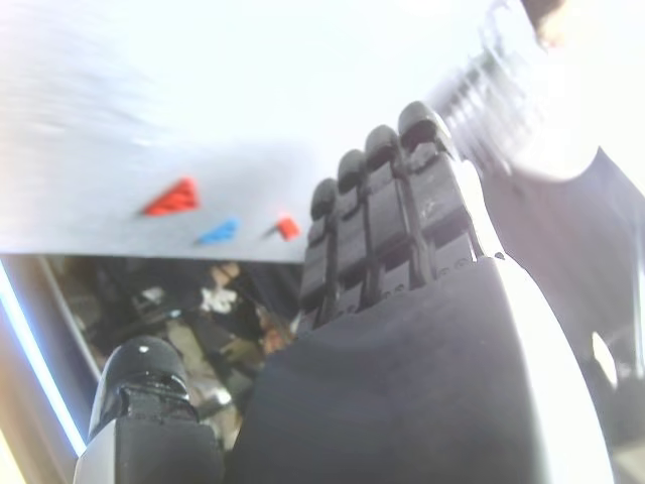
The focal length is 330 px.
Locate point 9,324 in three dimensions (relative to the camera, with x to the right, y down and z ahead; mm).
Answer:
(-454, 91, 436)

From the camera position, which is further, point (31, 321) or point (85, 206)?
point (31, 321)

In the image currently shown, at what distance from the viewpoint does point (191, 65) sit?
0.645ft

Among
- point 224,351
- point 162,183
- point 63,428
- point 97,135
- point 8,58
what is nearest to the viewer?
point 8,58

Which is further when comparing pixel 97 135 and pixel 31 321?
pixel 31 321

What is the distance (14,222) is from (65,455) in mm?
354

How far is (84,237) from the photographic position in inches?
11.12

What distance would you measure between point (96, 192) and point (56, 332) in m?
0.386

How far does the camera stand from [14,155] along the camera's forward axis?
7.03 inches

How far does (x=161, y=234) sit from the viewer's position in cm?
35.9

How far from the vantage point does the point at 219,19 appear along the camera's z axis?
0.593 feet

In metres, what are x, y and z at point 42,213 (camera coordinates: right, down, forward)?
(-0.213, -0.031, 0.229)

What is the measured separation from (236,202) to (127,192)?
137mm

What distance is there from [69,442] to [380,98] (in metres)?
0.577

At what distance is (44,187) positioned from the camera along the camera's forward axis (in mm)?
211

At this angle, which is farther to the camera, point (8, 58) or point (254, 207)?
point (254, 207)

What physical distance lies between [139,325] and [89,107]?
135.1cm

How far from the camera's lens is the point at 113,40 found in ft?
0.516

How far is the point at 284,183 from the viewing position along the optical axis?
0.423 meters

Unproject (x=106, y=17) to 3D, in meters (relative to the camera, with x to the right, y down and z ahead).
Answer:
(-0.108, -0.109, 0.146)

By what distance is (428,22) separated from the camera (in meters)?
0.293

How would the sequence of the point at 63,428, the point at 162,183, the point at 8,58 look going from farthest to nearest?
the point at 63,428
the point at 162,183
the point at 8,58

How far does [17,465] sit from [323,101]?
1.710ft
